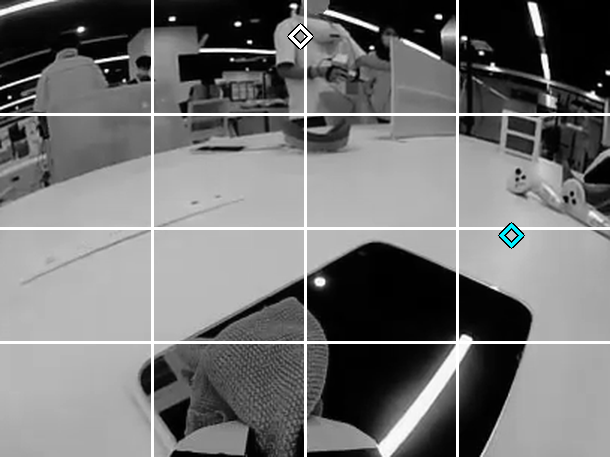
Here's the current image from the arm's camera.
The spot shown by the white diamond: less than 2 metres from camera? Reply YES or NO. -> YES
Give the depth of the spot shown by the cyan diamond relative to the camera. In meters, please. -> 0.328 metres
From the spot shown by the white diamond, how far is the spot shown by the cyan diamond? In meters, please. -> 1.499 metres
